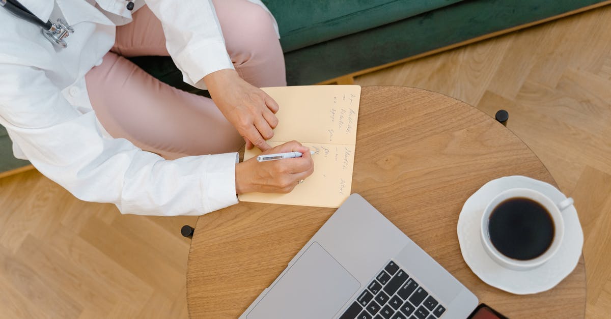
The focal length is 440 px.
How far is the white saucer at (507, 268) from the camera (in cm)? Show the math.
Edge pixels: (457, 235), (583, 235)
Actual size ≈ 18.9 cm
Size in the image = 583 - 457 = 126 px
Depth = focal length * actual size / size in the image = 440 * 18.9 / 126 = 66.0 cm
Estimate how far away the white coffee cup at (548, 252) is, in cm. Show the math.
Edge pixels: (480, 228), (564, 228)
Actual size ≈ 11.6 cm
Size in the image = 564 - 480 = 84 px
Depth = focal length * actual size / size in the image = 440 * 11.6 / 84 = 60.8 cm
